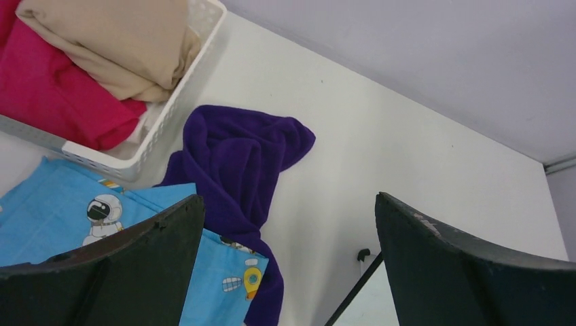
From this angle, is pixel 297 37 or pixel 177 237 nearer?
pixel 177 237

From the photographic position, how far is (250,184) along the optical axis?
395 millimetres

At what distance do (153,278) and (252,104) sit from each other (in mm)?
416

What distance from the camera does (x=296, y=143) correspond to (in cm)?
47.1

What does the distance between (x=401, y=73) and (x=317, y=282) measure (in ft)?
1.517

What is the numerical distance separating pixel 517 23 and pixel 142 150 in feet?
2.003

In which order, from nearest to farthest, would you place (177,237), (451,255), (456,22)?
(451,255)
(177,237)
(456,22)

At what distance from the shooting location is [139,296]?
0.085 m

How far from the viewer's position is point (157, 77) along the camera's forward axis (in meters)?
0.336

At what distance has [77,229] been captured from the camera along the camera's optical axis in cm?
31.2

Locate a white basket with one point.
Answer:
(170, 112)

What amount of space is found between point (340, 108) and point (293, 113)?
0.340 ft

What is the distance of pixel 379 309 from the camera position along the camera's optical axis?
0.318 metres

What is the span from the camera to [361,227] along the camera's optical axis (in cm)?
47.5

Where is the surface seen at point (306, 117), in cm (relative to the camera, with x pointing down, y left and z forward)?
(-8.3, -2.4, 52.1)

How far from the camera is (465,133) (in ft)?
2.268

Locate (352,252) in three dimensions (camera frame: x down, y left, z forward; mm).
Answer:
(137, -91, 451)

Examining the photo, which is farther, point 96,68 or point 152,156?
point 152,156
